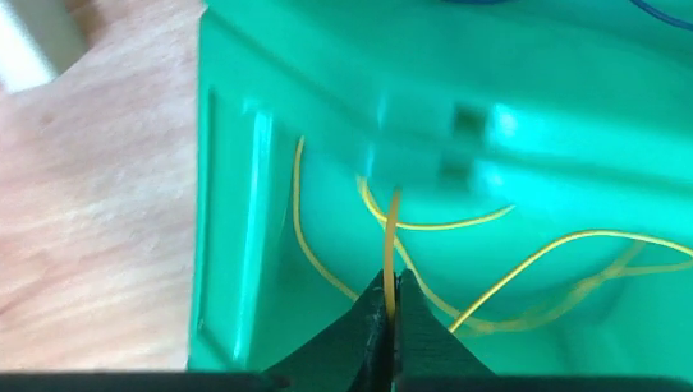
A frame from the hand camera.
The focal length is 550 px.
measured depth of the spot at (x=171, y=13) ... 16.6 centimeters.
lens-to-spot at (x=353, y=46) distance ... 10.1 centimeters.
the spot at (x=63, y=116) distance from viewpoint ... 18.4 centimeters.
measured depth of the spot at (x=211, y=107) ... 14.2 centimeters.
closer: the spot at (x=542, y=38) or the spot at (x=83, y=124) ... The spot at (x=542, y=38).
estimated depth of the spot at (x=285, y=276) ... 21.4 centimeters.
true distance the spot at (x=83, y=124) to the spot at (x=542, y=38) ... 14.3 centimeters.
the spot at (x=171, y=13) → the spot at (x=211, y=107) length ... 4.2 centimeters.
